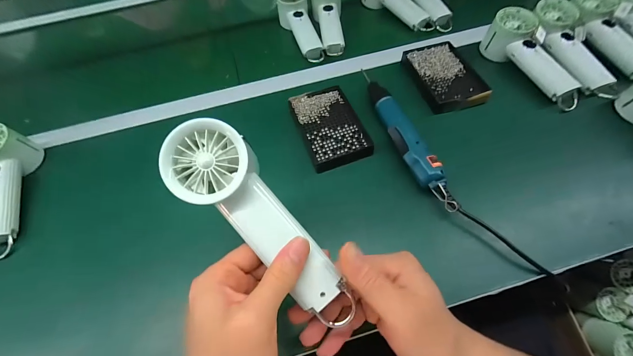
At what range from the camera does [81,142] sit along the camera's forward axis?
0.487 meters

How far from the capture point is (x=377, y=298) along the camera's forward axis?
196 mm

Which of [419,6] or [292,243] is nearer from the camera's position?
[292,243]

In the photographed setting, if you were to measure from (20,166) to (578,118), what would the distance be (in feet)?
2.945

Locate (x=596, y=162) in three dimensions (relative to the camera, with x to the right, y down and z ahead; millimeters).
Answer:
(476, -26, 471)

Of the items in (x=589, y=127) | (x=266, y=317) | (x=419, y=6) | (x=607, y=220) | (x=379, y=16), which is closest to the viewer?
(x=266, y=317)

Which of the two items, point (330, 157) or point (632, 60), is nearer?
point (330, 157)

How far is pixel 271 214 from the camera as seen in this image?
8.68 inches

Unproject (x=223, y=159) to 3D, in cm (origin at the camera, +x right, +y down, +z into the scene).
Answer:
(-7.1, -1.4, 21.2)

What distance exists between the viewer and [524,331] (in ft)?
1.536

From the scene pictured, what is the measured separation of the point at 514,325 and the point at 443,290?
0.400ft

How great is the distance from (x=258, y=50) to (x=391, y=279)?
51.4 centimetres

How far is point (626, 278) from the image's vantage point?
21.17 inches

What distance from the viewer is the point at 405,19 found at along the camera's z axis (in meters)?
0.573

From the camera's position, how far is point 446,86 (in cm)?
45.1

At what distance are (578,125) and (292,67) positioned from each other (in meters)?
0.521

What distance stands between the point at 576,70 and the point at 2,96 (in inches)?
56.80

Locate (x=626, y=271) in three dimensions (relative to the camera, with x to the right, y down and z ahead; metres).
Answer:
(0.604, 0.181, 0.539)

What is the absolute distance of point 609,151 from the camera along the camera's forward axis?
0.444 m

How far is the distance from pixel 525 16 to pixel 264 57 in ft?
1.515

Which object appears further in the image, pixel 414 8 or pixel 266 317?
pixel 414 8

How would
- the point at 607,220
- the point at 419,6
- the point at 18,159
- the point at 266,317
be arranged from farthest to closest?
the point at 419,6
the point at 18,159
the point at 607,220
the point at 266,317

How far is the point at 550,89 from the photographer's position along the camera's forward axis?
418 mm
